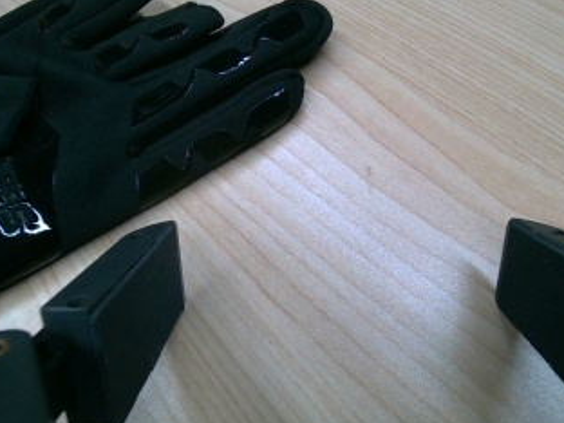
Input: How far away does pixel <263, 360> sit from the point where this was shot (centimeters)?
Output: 9.6 centimetres
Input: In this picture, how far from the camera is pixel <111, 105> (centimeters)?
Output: 11.9 centimetres
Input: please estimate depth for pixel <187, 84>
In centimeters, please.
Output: 12.2 centimetres
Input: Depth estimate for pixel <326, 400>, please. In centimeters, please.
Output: 9.1 centimetres
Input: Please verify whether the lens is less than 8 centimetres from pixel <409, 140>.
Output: no
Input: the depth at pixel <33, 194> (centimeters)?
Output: 10.6 centimetres
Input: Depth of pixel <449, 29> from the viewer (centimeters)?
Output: 15.0 centimetres
